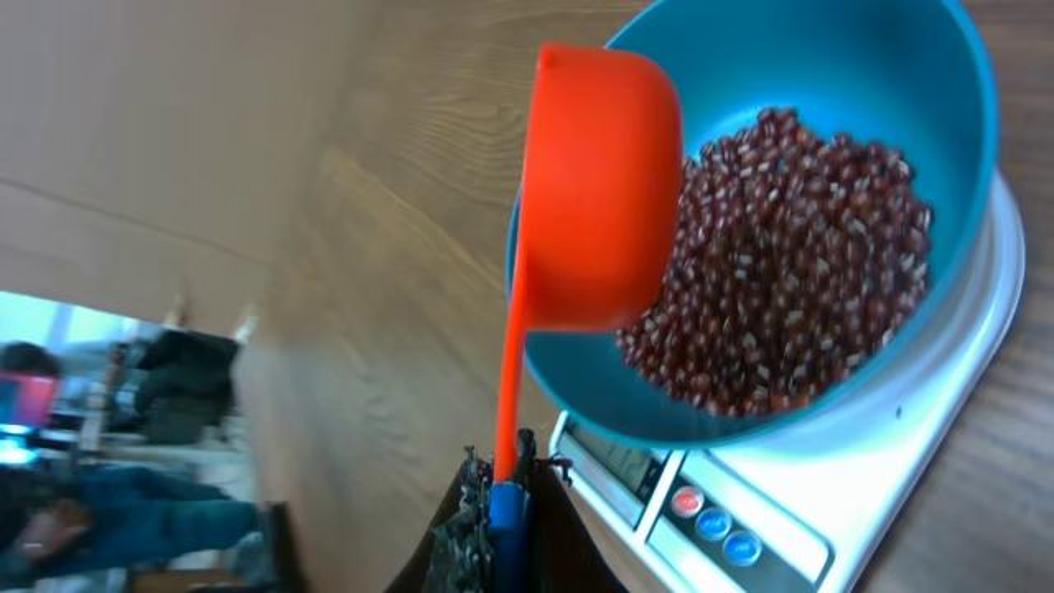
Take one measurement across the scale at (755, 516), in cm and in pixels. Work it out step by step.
Physical span ~ 16.9 cm
Edge pixels: (627, 543), (1002, 339)
Span in the image = sqrt((1002 - 627)**2 + (543 - 339)**2) = 427 px
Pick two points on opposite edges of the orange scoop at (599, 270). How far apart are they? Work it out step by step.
Physical span ~ 2.8 cm
Edge pixels: (516, 261), (661, 277)
Span in the image = sqrt((661 - 516)**2 + (277 - 261)**2) = 146 px
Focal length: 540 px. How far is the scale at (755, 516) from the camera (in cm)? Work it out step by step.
Distance from the camera = focal length * physical span / span in the image = 540 * 16.9 / 427 = 21.4 cm
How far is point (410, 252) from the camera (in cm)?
53.2
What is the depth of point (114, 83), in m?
0.69
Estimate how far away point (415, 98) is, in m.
0.63
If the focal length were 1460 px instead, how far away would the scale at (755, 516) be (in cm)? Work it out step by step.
Distance from the camera = focal length * physical span / span in the image = 1460 * 16.9 / 427 = 57.8 cm
